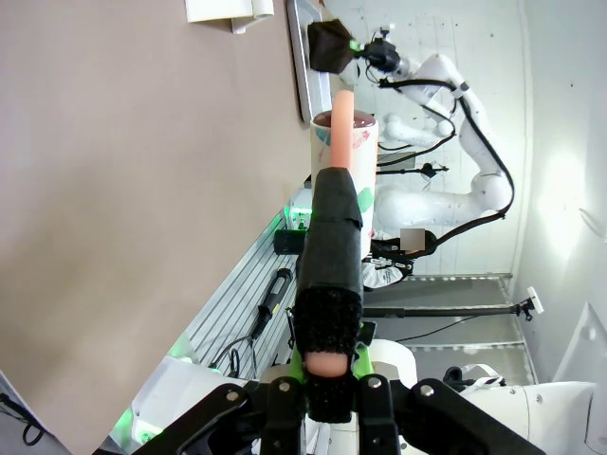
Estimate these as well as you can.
Of the black sleeve at column 331, row 246 and pixel column 65, row 99, which sits deeper in the scene? Reply in plain English. Looks like pixel column 65, row 99.
How far would I have to move to get from pixel column 65, row 99 to the black sleeve at column 331, row 246 in a straight line? (Unit: inches) Reply in plain English. 9.5 inches
Distance from camera: which is greater, pixel column 293, row 116 or pixel column 553, row 311? Reply in plain English. Pixel column 553, row 311.
Which is closer to the camera if you compare pixel column 539, row 174 and pixel column 188, row 285? Reply in plain English. Closer: pixel column 188, row 285
farther from camera: pixel column 541, row 286 or pixel column 76, row 114? Reply in plain English. Pixel column 541, row 286 is farther.
